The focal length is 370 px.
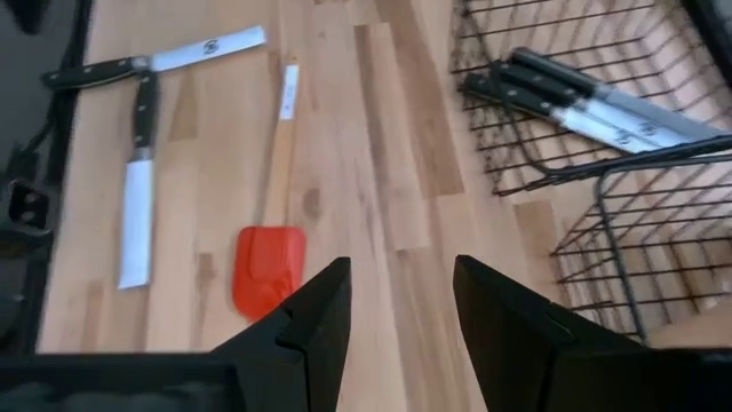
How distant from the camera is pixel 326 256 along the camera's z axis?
1.150ft

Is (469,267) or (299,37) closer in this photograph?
(469,267)

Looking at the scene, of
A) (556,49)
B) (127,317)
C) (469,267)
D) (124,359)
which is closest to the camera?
(124,359)

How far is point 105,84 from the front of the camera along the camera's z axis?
416 mm

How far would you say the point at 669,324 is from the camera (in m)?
0.30

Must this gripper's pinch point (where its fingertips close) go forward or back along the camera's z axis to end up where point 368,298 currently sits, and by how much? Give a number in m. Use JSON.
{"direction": "forward", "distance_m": 0.229}

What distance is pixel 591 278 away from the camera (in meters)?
0.34

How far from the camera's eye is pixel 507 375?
0.07m

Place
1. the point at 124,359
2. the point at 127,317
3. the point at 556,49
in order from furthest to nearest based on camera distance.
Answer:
1. the point at 556,49
2. the point at 127,317
3. the point at 124,359

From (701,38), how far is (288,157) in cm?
49.7

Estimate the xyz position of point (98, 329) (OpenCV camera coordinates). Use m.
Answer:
(-0.245, 0.109, 0.328)

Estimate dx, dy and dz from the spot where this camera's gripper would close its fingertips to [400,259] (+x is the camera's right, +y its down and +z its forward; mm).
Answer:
(15, 31, 241)

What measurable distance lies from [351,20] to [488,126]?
212mm

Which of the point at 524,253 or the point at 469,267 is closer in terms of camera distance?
the point at 469,267

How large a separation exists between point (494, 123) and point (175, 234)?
346 millimetres

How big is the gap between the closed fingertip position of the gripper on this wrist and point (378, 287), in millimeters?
239

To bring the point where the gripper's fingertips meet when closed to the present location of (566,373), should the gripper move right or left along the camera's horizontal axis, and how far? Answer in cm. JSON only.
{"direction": "right", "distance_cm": 1.9}

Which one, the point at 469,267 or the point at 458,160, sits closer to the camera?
the point at 469,267

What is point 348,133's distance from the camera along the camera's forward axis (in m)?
0.40

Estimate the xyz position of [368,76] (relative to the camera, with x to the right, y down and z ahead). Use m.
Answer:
(-0.005, -0.148, 0.421)

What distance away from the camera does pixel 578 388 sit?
5.3cm

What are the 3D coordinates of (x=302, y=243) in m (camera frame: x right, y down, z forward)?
(-0.066, 0.034, 0.349)

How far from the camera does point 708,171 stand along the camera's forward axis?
37.8 centimetres

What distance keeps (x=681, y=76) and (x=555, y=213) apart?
0.778ft

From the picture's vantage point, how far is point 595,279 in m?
0.34

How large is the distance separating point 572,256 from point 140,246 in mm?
407

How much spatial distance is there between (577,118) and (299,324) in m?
0.41
